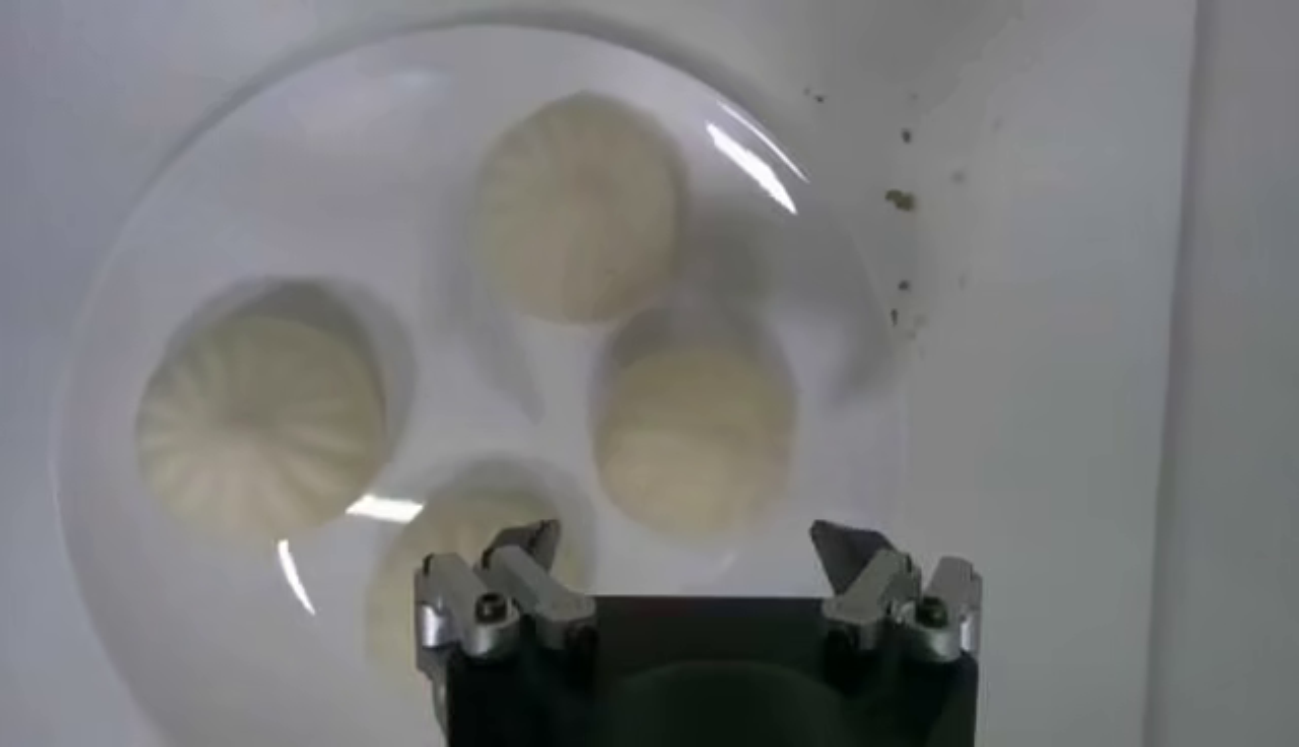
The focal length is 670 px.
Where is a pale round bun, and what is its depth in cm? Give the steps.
Position in the image: (579, 195)
Edges: (568, 322), (587, 93)
Apparent size = sqrt((587 - 568)**2 + (322 - 93)**2) = 230 px
Actual size ~ 8.9 cm
Distance from the camera = focal length * actual size / apparent size = 670 * 8.9 / 230 = 25.9 cm
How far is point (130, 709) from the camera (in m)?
0.25
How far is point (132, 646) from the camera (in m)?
0.24
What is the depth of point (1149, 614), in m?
0.33
